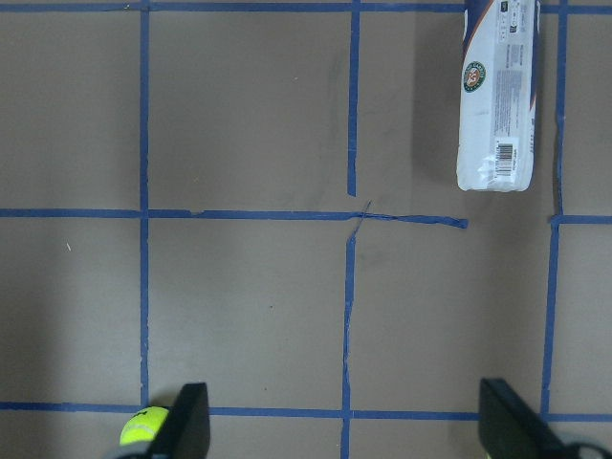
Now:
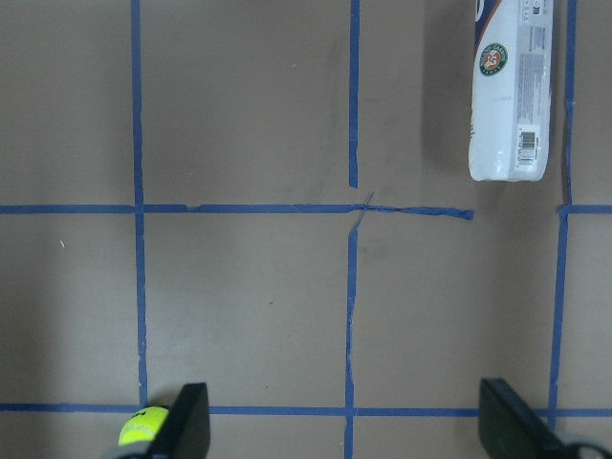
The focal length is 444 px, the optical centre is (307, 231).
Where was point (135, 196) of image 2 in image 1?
[140, 201]
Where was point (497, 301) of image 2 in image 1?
[490, 308]
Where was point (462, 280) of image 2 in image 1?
[456, 287]
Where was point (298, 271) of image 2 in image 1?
[298, 276]
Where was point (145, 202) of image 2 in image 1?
[150, 207]
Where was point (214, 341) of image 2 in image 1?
[215, 344]
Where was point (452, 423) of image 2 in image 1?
[447, 426]
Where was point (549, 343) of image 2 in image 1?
[540, 349]
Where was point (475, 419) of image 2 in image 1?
[470, 422]
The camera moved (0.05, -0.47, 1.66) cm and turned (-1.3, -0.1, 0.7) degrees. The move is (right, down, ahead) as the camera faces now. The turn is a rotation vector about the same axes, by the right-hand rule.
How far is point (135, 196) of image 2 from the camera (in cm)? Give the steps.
In image 1: (140, 201)
Lens distortion: small
Without the rotation = (140, 201) rotated by (1.3, 0.1, -0.7) degrees = (140, 193)
Shift in x = 140 - 135 = 5 px, too small to triangulate
Depth by eye ≈ 50.6 cm
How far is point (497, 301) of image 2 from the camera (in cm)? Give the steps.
In image 1: (490, 308)
Lens distortion: small
Without the rotation = (490, 308) rotated by (1.3, 0.1, -0.7) degrees = (491, 295)
Shift in x = 491 - 497 = -6 px, too small to triangulate
Depth by eye ≈ 50.7 cm
